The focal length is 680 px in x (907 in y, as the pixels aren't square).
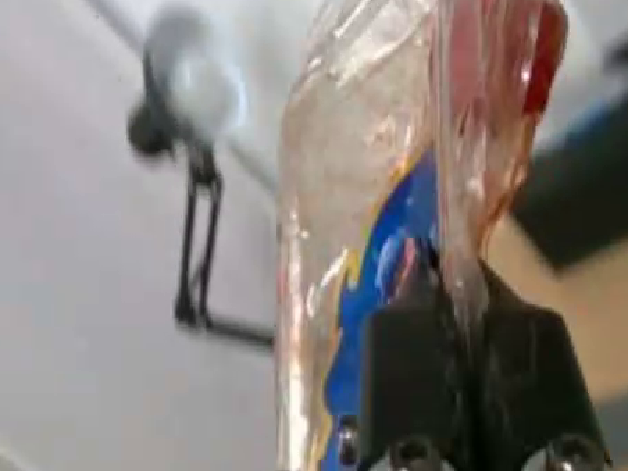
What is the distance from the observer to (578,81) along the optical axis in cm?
61.2

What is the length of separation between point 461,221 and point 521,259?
0.680 m

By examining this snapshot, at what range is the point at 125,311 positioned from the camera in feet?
3.872

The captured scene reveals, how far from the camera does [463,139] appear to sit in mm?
141

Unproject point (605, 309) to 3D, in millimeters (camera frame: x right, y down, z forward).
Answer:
(278, 52, 618)

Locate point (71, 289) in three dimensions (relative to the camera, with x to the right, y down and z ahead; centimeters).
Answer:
(-38.5, 6.8, 113.5)

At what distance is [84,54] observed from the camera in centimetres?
107.2

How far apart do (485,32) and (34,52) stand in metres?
1.030

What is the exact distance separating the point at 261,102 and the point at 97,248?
0.356 metres

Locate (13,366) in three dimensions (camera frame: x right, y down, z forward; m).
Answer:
(-0.451, 0.151, 1.071)

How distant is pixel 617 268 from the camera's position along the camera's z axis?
2.070ft

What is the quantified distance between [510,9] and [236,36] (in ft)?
2.743

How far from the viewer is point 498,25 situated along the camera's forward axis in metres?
0.143

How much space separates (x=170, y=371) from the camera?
122.0cm

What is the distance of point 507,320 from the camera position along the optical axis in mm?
120

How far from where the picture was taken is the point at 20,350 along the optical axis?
42.54 inches
